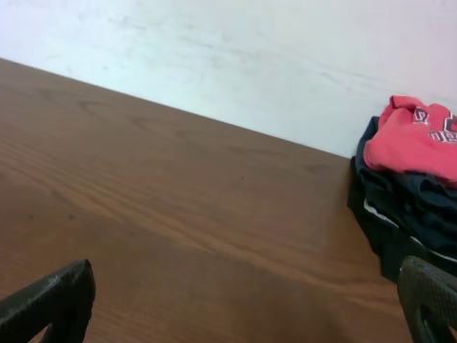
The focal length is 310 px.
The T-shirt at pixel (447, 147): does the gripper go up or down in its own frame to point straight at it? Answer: Down
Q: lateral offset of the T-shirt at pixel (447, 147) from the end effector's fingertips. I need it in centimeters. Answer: Right 24.8 cm
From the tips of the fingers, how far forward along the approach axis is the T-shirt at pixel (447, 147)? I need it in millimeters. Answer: 285 mm
